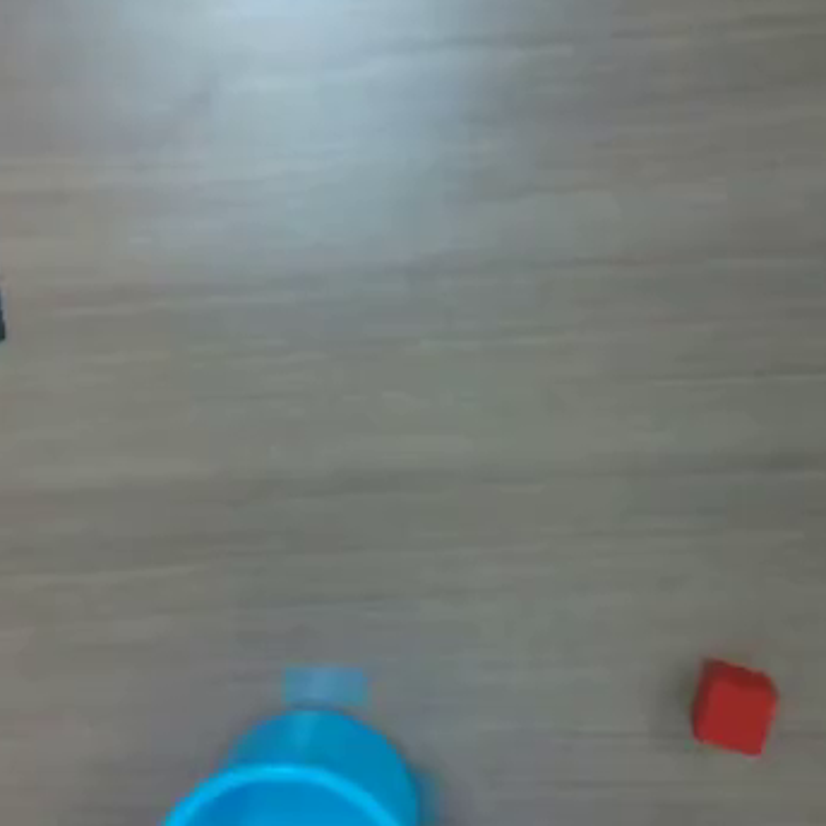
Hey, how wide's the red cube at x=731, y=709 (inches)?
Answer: about 1.1 inches
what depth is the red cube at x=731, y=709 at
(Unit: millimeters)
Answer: about 553 millimeters
